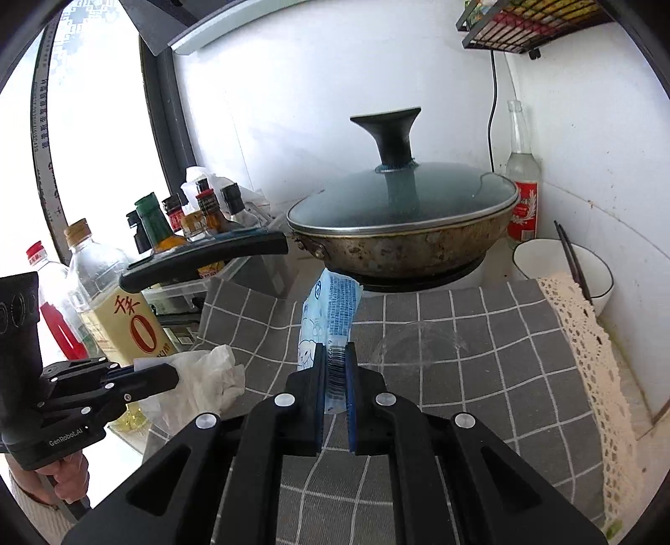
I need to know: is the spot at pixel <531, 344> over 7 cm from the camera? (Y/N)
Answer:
Y
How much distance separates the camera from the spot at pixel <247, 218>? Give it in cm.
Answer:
The depth is 39.4 cm.
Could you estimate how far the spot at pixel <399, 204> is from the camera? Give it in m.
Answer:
I'd estimate 0.224 m.
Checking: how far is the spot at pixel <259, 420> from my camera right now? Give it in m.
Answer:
0.065 m, roughly.
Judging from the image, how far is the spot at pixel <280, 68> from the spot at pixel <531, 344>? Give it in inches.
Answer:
Straight line: 23.2 in.
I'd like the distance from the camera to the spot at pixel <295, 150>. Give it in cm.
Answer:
I'd estimate 47.2 cm.
